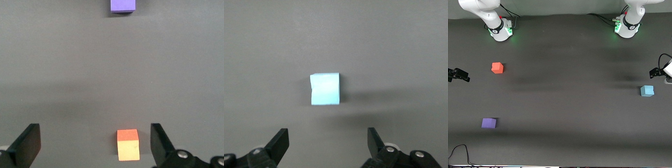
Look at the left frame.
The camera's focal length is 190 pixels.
What's the orange block located at [128, 143]'s width, in m? -> approximately 0.063 m
